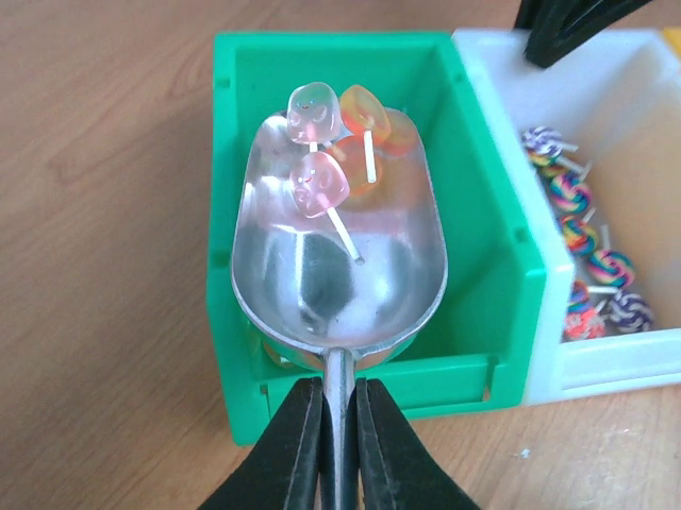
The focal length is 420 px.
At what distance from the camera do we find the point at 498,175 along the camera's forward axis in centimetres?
17.1

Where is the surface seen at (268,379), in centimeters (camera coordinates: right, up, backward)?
(-2.5, -4.6, -15.6)

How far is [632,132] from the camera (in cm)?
23.7

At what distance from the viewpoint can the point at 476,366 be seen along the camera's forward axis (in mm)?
167

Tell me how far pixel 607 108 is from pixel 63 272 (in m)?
0.328

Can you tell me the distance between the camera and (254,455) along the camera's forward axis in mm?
63

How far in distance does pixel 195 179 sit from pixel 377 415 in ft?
0.718

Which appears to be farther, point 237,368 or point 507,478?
point 507,478

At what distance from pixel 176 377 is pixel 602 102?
290mm

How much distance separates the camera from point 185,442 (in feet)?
0.614

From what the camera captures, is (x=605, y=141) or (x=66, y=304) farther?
(x=605, y=141)

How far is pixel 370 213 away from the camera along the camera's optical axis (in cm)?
11.8

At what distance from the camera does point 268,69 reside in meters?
0.209

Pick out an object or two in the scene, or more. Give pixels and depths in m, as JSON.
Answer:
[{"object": "green bin", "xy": [484, 213], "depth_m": 0.174}, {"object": "metal scoop", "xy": [338, 267], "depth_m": 0.111}]

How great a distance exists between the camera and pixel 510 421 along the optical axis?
0.661ft

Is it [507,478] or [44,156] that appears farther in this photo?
[44,156]

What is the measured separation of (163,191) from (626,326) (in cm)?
27.3

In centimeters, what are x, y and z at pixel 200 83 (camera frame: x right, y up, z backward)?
(-9.7, 12.4, -29.6)
